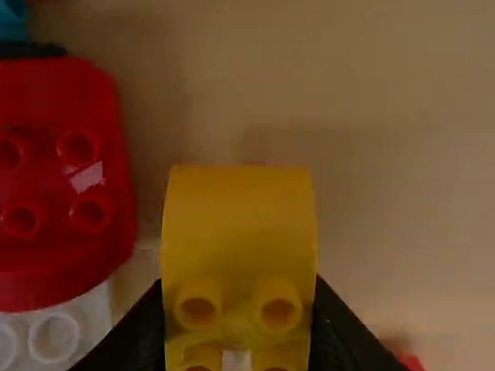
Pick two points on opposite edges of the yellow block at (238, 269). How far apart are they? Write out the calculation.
Physical span ≈ 4.0 cm
Opposite edges: (238, 166), (238, 350)
Apparent span = 350 − 166 = 184 px
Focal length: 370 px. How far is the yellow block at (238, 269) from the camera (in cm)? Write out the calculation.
Distance from the camera = focal length × physical span / apparent span = 370 × 4.0 / 184 = 8.0 cm
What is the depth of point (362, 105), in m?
0.10
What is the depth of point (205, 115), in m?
0.10
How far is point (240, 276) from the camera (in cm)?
7.4
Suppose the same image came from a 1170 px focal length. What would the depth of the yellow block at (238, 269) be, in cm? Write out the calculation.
Distance from the camera = focal length × physical span / apparent span = 1170 × 4.0 / 184 = 25.4 cm
